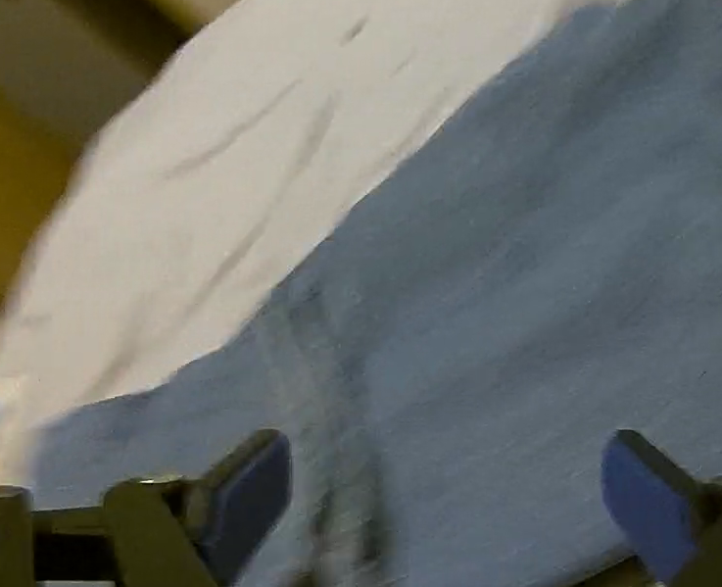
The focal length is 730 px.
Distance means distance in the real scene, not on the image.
direct distance point column 415, row 430–point column 547, row 422: 5.1 cm.
point-to-point distance point column 527, row 418–point column 561, row 69: 15.1 cm.
point column 549, row 512 depth estimate: 17.9 cm.
point column 527, row 418 camera range: 20.2 cm.
depth reading for point column 561, row 69: 27.6 cm.
point column 547, row 422 range from camera: 19.7 cm.
line length point column 474, row 133 to point column 549, row 512: 17.0 cm.
sensor-to-point column 474, row 133 distance: 29.6 cm.
